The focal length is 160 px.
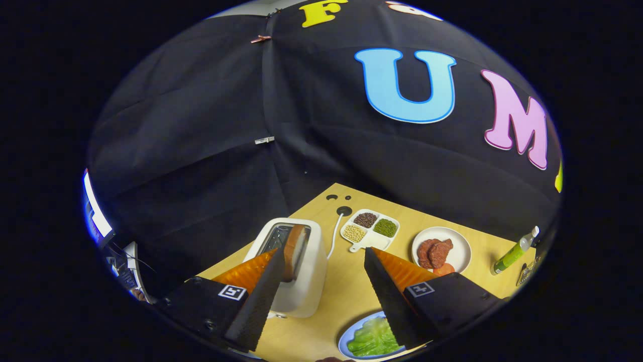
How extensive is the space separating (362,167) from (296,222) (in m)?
0.434

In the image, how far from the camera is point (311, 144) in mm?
765

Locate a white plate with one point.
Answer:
[459, 251]

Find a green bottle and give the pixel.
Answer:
[512, 254]

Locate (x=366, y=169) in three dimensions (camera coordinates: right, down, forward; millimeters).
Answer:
(164, -85, 648)

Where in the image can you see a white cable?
[333, 235]

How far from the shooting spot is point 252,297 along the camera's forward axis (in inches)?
2.56

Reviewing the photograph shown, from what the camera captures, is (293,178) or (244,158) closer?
(244,158)

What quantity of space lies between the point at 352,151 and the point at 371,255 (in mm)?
573

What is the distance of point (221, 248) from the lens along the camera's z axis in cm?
70.8

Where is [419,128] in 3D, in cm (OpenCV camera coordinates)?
(29.9, -21.6, 43.3)

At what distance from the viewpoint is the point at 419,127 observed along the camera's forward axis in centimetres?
43.2

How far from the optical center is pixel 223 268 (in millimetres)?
353

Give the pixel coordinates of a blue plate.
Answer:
(343, 342)

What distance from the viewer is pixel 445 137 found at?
389mm

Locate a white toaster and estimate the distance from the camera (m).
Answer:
(304, 287), 0.192 m

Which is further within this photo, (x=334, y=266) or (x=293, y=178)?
(x=293, y=178)

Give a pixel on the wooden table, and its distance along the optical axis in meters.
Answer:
(346, 296), 0.287 meters

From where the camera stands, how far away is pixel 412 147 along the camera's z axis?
483mm

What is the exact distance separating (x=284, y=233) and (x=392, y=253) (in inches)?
11.44

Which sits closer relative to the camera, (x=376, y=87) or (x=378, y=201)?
(x=376, y=87)

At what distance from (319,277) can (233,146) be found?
2.293ft

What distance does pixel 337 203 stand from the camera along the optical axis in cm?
60.2
